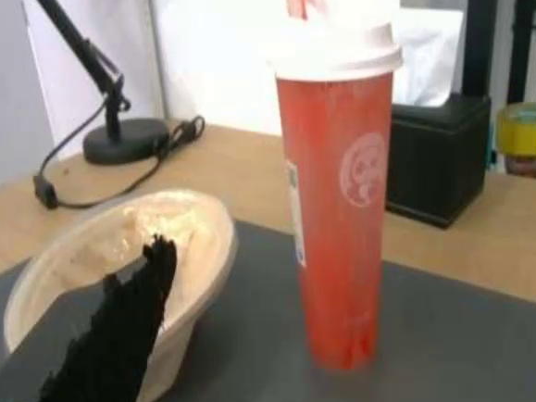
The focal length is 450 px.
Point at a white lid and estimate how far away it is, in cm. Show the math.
Position in the image: (311, 50)
Edges: (272, 48), (401, 53)
Size in the image = √((401 - 272)² + (53 - 48)²) = 129 px
Physical size ≈ 7.8 cm
Depth = focal length · physical size / size in the image = 450 · 7.8 / 129 = 27.2 cm
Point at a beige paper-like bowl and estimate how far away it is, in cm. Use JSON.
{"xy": [106, 237], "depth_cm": 39.7}
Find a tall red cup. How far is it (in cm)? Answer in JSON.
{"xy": [335, 96], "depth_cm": 26.4}
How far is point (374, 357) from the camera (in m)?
0.363
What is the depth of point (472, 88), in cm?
76.7
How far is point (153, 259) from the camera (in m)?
0.108
